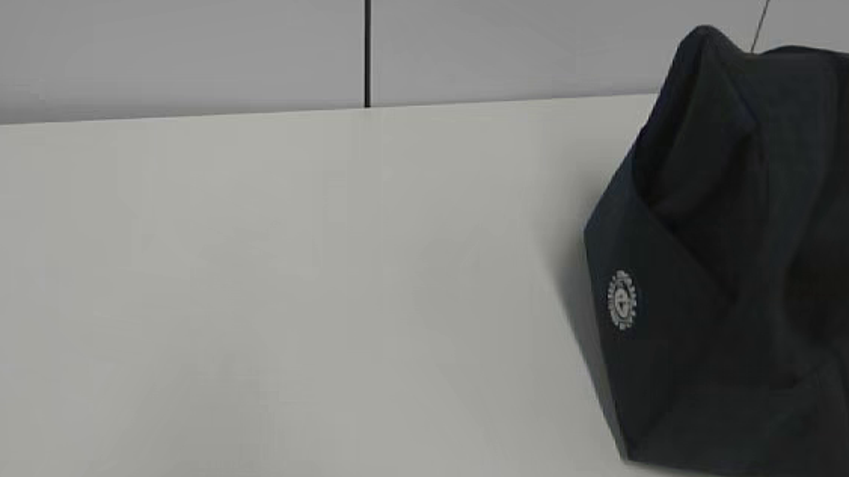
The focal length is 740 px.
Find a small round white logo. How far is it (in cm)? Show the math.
Position in the image: (623, 301)
Edges: (622, 270), (622, 329)
Apparent size = 329 - 270 = 59 px
Real size: about 3.3 cm
Distance = focal length * real size / apparent size = 740 * 3.3 / 59 = 41.4 cm
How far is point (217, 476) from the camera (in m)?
0.391
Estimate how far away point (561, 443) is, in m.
0.413
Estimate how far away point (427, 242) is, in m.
0.547
